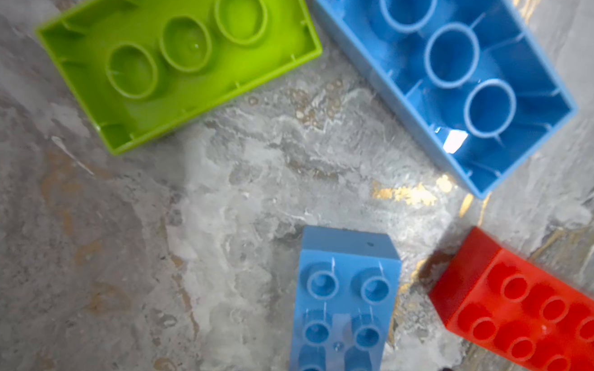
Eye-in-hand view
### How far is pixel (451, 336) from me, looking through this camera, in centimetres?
Somewhere near 11 cm.

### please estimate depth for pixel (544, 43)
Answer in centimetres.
It's roughly 9 cm from the lens.

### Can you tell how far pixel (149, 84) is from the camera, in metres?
Somewhere near 0.10 m.

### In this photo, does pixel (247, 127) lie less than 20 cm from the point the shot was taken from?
Yes

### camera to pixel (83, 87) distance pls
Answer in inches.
Maybe 4 in.

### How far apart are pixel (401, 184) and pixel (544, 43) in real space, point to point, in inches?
It comes to 2 in.

